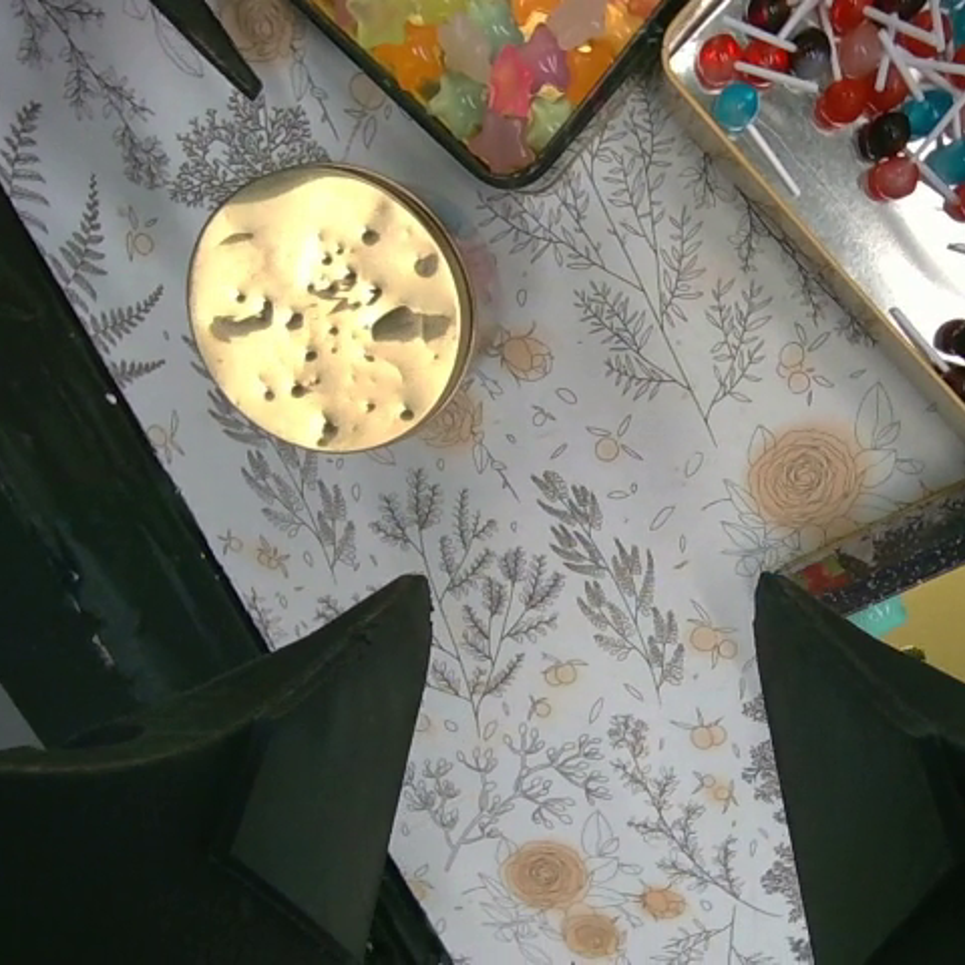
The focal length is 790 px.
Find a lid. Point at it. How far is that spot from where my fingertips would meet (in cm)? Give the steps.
Where the fingertips would meet: at (592, 593), depth ≈ 14.9 cm
Lid: at (330, 306), depth ≈ 22.6 cm
Forward = object depth - fingertip depth = 22.6 - 14.9 = 7.7 cm
Right of the fingertips ≈ -7.6 cm
Down from the fingertips ≈ -7.2 cm
Total distance = √(forward² + right² + down²) = √(7.7² + (-7.6)² + (-7.2)²) = 13.0 cm
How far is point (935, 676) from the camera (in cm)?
9.4
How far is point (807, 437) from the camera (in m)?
0.299
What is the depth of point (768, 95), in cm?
26.4
